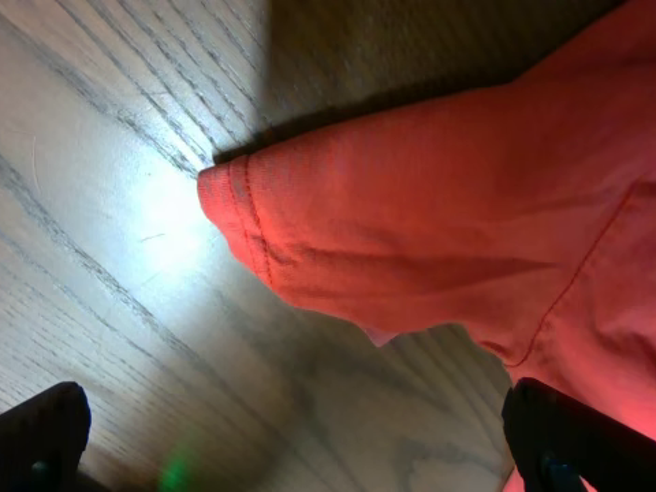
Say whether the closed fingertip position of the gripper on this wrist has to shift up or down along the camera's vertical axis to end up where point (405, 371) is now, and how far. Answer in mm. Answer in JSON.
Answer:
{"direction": "down", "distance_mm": 25}

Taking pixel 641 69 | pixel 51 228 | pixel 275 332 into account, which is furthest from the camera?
pixel 275 332

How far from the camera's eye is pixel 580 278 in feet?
0.604

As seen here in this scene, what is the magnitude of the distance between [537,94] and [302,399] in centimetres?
16.5

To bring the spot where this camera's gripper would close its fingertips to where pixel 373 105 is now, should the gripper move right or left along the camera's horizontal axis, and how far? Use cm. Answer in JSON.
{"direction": "right", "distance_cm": 2.3}

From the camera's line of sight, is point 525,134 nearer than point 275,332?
Yes

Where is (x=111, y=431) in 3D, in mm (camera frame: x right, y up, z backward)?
(-117, -100, -229)

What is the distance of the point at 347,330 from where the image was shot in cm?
19.7

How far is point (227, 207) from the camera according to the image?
162 millimetres

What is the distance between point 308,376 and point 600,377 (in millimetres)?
132

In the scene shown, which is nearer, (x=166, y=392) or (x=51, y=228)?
(x=51, y=228)

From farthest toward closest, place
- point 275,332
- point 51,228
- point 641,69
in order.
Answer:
point 275,332, point 51,228, point 641,69

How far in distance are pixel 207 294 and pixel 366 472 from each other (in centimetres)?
14.3

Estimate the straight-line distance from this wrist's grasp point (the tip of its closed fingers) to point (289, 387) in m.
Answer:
0.125

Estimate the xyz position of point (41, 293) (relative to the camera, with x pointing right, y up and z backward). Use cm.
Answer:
(-12.5, -2.1, -18.4)

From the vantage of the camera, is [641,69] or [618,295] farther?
[618,295]

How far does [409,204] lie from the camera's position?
16.2 cm

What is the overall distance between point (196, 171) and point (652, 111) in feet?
0.499

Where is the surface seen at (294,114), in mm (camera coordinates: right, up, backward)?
(-12, 45, -150)

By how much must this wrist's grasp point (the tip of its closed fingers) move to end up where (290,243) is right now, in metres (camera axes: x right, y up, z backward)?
(-0.007, 0.035, -0.076)

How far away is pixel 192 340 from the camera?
0.199 m

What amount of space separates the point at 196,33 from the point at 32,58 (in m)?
0.055

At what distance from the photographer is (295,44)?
0.456 ft

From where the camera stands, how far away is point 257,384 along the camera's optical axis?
21.3 cm

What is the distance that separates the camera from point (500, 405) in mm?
223

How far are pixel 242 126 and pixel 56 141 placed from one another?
0.067 m

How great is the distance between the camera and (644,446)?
6.7 cm
